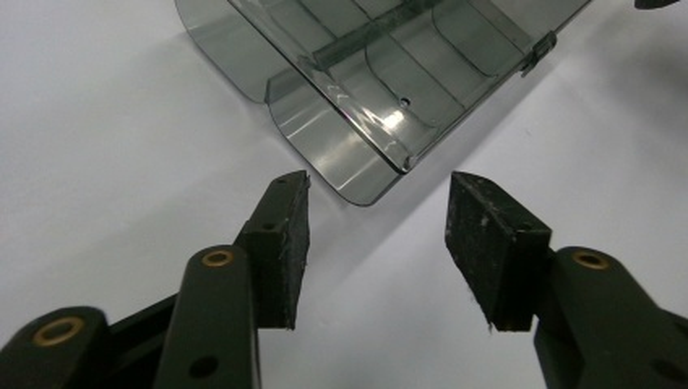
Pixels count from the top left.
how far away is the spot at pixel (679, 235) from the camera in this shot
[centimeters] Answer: Estimated at 20.0 centimeters.
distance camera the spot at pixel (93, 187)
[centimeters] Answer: It's roughly 12.7 centimeters from the lens.
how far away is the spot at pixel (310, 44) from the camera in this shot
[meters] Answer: I'd say 0.177 meters.
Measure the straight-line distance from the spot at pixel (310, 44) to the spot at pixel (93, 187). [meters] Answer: Somewhere around 0.116 meters.
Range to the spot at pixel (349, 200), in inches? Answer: 5.8 inches from the camera.
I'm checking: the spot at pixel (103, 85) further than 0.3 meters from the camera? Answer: no
